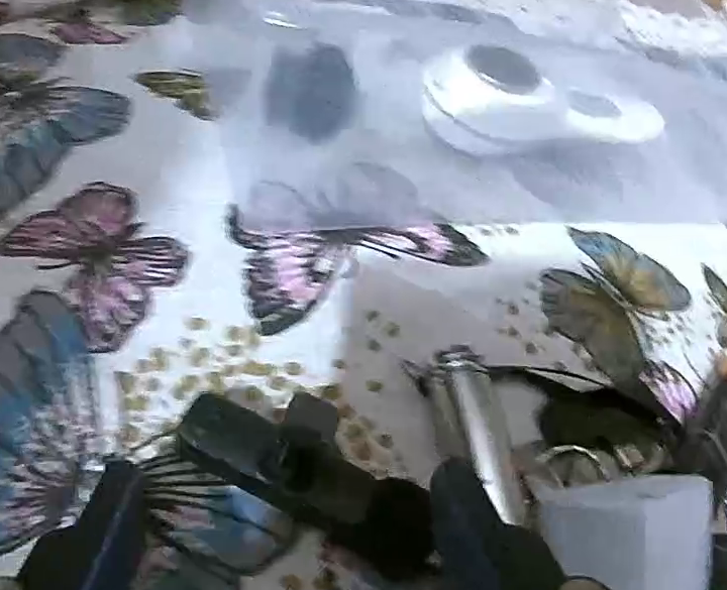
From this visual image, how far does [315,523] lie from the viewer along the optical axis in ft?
0.409

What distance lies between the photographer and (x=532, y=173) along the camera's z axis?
19.3cm

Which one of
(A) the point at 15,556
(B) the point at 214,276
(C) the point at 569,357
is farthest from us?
(C) the point at 569,357

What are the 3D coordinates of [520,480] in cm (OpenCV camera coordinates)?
(4.1, 4.6, 14.9)

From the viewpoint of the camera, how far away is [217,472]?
0.125 metres

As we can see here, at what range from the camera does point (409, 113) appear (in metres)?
0.155

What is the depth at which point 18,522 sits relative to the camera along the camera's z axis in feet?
0.353

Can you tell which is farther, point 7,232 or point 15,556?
point 7,232

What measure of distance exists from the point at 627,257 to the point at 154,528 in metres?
0.187

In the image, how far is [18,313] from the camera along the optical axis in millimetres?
137

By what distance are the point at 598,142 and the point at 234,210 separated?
11.8cm

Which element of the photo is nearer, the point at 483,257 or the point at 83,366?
the point at 83,366

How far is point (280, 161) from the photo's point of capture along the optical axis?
0.513ft

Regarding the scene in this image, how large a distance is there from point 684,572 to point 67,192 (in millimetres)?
186

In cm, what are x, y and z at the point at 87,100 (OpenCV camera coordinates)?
(-9.3, -6.8, 19.1)

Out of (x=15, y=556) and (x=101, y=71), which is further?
(x=101, y=71)

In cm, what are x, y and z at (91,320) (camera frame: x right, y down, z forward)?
(-6.7, 0.6, 14.2)

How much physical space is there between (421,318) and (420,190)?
0.127ft

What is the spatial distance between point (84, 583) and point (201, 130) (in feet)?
0.522

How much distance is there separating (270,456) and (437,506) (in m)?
0.036

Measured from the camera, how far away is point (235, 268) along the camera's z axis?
0.165 metres

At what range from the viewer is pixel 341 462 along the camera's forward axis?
126 mm

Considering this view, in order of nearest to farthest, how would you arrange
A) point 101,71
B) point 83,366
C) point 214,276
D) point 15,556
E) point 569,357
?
point 15,556, point 83,366, point 214,276, point 569,357, point 101,71
